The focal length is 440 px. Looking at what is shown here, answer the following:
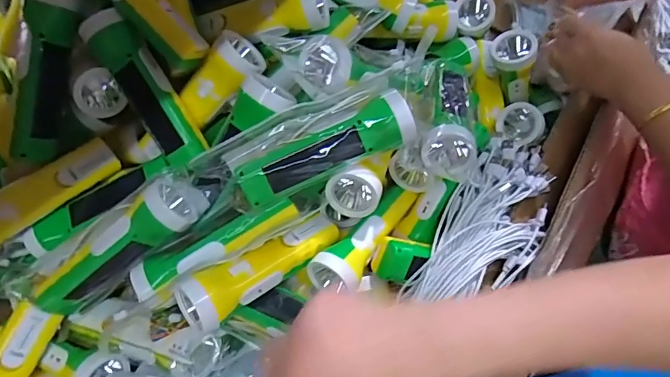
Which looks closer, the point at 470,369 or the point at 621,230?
the point at 470,369

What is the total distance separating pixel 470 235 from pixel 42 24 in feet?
1.505

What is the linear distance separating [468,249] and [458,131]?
119mm

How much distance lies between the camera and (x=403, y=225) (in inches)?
19.76

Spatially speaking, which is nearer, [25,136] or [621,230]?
[25,136]

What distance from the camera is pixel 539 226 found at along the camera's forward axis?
46.4cm

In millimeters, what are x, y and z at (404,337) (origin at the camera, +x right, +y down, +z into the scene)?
(43, 91, 268)

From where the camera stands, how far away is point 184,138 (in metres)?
0.429

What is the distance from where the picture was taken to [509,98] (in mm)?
583

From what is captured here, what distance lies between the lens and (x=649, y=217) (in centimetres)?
53.3

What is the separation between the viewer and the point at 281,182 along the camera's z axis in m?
0.397

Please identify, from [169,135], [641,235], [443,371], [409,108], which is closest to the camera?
[443,371]

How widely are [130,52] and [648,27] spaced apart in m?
0.650

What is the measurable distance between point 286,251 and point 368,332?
0.568 ft

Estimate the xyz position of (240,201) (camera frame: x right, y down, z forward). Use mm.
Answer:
(-89, 13, 409)

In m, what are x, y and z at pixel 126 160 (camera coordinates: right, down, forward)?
(-0.233, -0.032, 0.489)

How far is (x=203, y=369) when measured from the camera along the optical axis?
0.401 meters

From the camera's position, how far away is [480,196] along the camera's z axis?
1.551ft

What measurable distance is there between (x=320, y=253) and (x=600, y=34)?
0.375 metres

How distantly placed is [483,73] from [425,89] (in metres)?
0.109

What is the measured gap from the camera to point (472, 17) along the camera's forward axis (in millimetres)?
580

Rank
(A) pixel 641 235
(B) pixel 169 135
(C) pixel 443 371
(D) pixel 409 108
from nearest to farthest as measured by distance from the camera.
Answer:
(C) pixel 443 371
(D) pixel 409 108
(B) pixel 169 135
(A) pixel 641 235

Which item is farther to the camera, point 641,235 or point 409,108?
point 641,235
